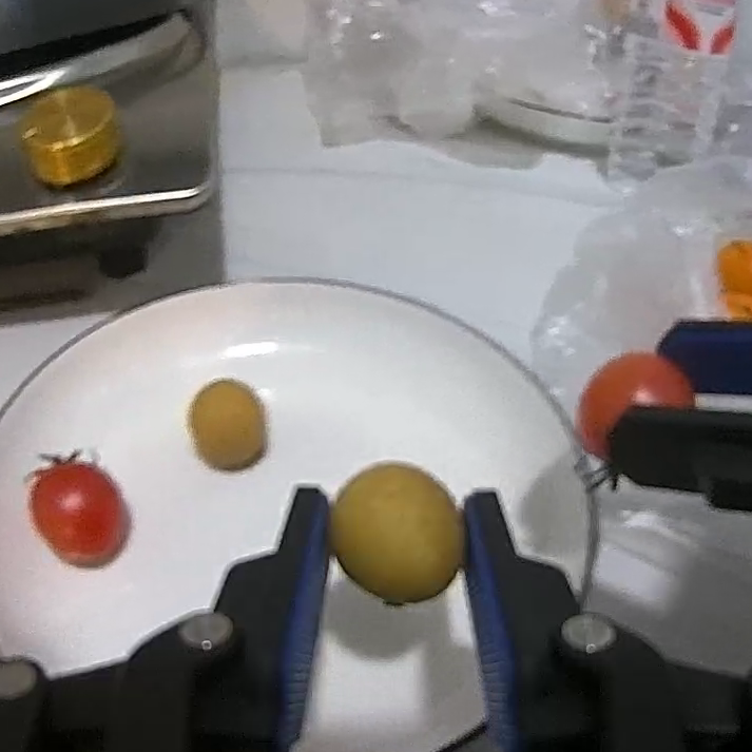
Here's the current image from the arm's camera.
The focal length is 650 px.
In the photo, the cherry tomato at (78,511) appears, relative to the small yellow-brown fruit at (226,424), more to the left.
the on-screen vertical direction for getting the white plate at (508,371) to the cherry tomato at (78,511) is down
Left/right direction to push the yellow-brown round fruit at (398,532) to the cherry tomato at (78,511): left.
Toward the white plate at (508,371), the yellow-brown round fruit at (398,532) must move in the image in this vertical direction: up.
